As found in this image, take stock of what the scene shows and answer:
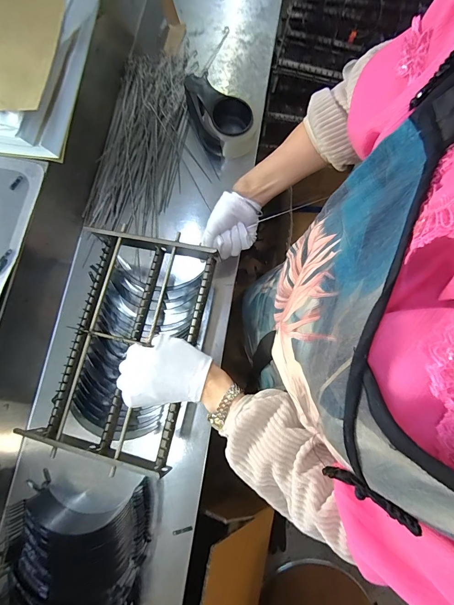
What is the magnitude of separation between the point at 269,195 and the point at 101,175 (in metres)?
0.34

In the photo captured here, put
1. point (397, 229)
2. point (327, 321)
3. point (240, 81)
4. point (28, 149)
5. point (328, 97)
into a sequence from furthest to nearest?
point (240, 81) → point (28, 149) → point (328, 97) → point (327, 321) → point (397, 229)

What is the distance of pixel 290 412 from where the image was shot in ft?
1.13

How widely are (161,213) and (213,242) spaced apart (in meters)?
0.16

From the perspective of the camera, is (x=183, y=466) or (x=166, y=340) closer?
(x=166, y=340)

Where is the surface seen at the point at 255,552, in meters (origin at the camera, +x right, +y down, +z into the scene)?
(0.067, 0.581, 0.746)

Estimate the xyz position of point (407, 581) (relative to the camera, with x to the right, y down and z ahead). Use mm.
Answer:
(115, 178, 205)

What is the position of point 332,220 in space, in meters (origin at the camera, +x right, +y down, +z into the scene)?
(0.075, -0.059, 0.229)

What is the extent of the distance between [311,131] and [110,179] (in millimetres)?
386

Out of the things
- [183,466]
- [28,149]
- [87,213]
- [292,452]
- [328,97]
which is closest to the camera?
[292,452]

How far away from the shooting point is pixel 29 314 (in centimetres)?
57.5

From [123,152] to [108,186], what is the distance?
0.242ft

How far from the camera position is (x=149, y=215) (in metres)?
0.61

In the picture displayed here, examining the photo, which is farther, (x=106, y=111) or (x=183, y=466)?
(x=106, y=111)

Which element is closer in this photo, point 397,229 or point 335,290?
point 397,229

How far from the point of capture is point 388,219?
0.18 meters

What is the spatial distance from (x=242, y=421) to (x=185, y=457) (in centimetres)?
24.2

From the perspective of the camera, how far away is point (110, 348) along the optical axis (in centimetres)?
50.4

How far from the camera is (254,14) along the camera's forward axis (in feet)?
2.39

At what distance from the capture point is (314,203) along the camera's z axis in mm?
1249

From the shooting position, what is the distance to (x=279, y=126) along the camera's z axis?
902 mm

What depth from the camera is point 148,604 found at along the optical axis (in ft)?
1.62

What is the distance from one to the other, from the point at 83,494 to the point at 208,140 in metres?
0.65
